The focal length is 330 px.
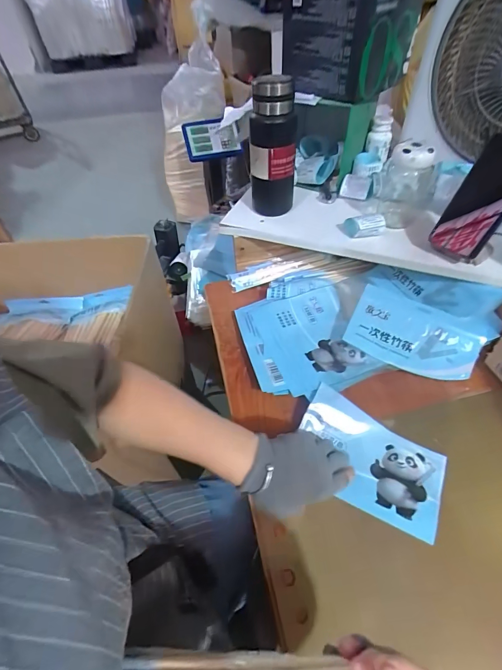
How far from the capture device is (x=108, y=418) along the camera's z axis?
1.074 ft

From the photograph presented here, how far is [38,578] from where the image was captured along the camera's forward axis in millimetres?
170

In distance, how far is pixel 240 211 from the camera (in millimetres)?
680

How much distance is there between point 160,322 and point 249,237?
47.3 cm

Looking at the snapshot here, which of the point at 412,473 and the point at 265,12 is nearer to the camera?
the point at 412,473

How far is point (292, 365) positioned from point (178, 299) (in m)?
0.816

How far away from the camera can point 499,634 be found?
17.67 inches

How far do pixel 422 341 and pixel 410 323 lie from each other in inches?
1.30

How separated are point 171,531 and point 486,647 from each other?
0.457m

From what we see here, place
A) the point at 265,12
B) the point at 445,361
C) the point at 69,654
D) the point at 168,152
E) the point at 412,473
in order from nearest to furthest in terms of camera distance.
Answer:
the point at 69,654, the point at 412,473, the point at 445,361, the point at 265,12, the point at 168,152

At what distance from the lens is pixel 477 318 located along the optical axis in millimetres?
519

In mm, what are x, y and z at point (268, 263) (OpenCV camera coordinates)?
(38, -153, 703)

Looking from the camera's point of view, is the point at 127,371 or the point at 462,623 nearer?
the point at 127,371

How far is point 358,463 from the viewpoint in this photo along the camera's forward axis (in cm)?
45.4

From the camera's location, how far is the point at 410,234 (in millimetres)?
610

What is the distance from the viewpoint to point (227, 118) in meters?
0.679

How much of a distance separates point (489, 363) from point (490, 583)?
315mm

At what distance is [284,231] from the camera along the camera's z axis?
0.627m

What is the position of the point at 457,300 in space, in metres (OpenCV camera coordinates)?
(0.336, -0.056, 0.540)

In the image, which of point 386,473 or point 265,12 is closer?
point 386,473

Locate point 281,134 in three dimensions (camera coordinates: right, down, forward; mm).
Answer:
(51, -341, 564)

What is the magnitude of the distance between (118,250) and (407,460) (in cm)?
68.4

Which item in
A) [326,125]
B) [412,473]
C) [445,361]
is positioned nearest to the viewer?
[412,473]
